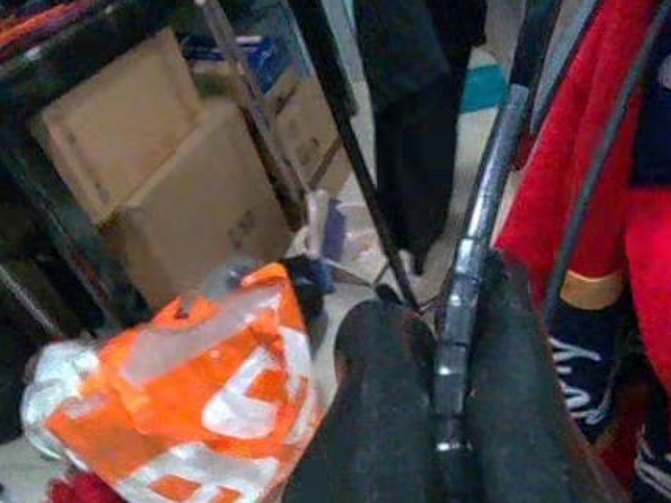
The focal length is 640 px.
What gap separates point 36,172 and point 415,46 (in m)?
0.608

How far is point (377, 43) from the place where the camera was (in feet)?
3.031

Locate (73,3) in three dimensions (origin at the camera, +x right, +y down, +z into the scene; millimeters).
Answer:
(-455, -430, 1178)

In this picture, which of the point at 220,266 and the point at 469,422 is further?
the point at 220,266

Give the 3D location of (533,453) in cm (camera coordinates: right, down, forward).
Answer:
(1.9, 1.9, 6.0)

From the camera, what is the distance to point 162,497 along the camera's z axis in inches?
36.92

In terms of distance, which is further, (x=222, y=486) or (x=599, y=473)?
(x=222, y=486)

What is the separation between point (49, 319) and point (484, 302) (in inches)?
52.13

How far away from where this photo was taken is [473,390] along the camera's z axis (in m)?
0.069

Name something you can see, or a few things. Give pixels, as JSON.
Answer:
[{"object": "thin black hanger", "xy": [480, 245]}]

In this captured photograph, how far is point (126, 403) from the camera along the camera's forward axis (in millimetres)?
888

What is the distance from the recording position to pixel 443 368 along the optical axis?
0.072 m

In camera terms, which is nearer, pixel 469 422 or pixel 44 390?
pixel 469 422

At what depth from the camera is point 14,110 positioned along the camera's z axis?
3.282ft

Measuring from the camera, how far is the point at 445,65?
0.907 m

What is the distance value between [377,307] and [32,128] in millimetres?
1079

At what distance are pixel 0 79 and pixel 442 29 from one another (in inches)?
25.73

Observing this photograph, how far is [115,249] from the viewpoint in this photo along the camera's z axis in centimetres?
116.3
